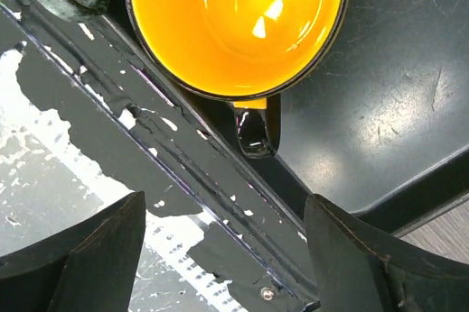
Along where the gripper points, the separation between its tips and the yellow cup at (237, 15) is 0.112 m.
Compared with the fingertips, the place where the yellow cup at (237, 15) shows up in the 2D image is higher.
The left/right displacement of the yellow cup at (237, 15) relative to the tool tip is 0.007 m to the right.
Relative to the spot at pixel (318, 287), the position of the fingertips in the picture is higher.
